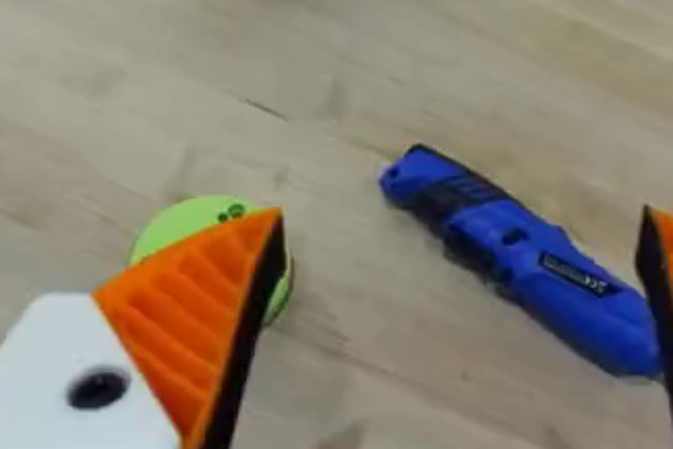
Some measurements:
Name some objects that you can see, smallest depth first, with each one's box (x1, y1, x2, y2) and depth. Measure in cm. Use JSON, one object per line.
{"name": "green round lid", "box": [130, 194, 294, 325], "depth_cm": 45.0}
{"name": "blue utility knife", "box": [379, 145, 661, 377], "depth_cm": 45.1}

